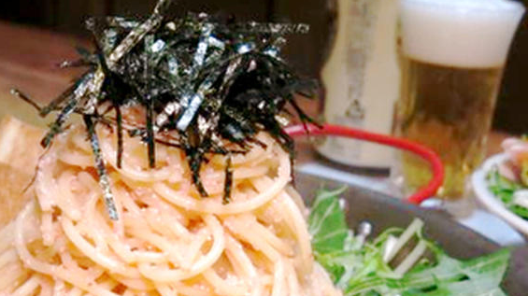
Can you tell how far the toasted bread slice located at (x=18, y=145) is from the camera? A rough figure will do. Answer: It's 70 centimetres away.
